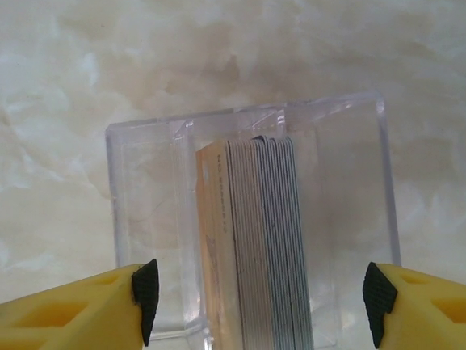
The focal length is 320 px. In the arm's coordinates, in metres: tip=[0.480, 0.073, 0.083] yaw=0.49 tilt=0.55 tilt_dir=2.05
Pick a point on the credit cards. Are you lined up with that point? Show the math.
Credit cards: pixel (258, 229)
Going straight down, the gripper lands at: (260, 274)
Offset right in the picture ≈ -0.001 m
Offset up in the picture ≈ 0.014 m
Picture right, in the arm's axes = (cos(yaw), sin(yaw)) = (cos(0.49), sin(0.49)) = (0.882, 0.471)
Picture up, in the arm's axes = (-sin(yaw), cos(yaw)) = (-0.471, 0.882)
Move = offset right × picture right + offset up × picture up = -0.001 × (0.882, 0.471) + 0.014 × (-0.471, 0.882) = (-0.007, 0.012) m
Target = tip + move = (0.480, 0.073) + (-0.007, 0.012) = (0.473, 0.085) m
Distance to move = √((-0.007)² + 0.012²) = 0.014 m
Lined up (within 0.02 m)? 0.014 < 0.02, so yes
